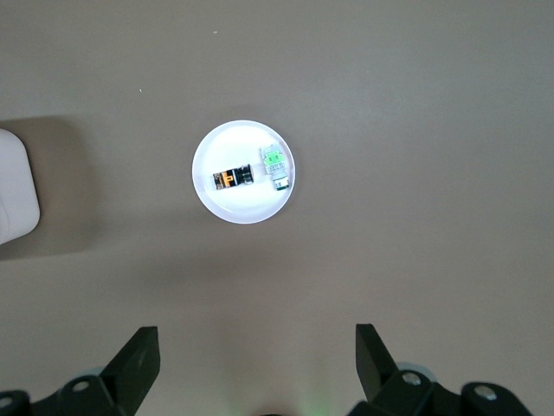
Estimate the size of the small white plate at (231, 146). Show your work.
Physical size: about 18.3 cm
Edges: (243, 120), (243, 223)
Size in pixels = 223 - 120 = 103 px
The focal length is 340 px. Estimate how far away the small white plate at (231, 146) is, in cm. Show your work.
Depth = focal length * physical size / size in pixels = 340 * 18.3 / 103 = 60.4 cm
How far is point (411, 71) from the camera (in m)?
0.581
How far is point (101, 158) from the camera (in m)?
0.615
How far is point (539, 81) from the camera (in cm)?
58.0
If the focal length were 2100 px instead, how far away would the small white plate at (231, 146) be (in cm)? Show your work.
Depth = focal length * physical size / size in pixels = 2100 * 18.3 / 103 = 373.1 cm
